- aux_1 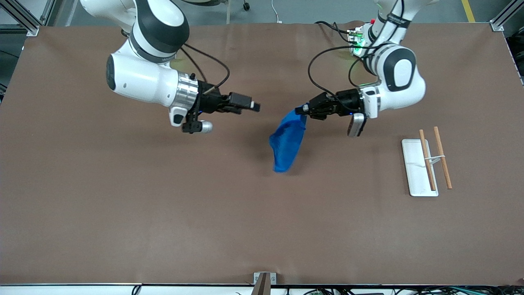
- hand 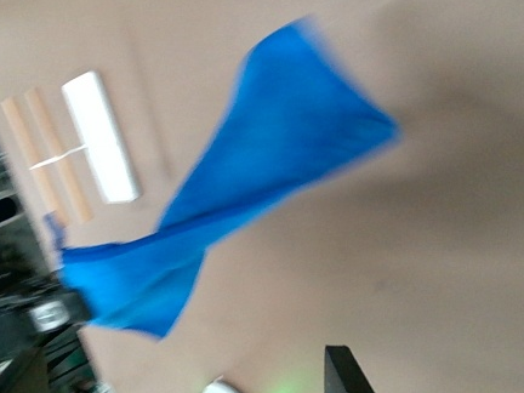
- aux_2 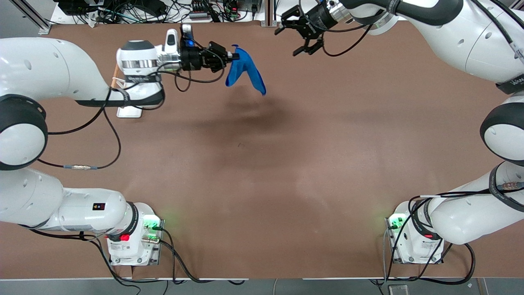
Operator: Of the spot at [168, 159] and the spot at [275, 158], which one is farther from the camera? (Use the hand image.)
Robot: The spot at [168, 159]
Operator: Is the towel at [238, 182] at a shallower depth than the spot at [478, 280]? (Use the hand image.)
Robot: Yes
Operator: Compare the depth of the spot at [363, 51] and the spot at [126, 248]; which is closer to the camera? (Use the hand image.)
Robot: The spot at [126, 248]
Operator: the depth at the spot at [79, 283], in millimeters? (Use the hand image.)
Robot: 351mm
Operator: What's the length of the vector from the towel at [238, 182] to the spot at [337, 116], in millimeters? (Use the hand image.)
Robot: 97mm
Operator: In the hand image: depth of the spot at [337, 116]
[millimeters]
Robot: 381mm
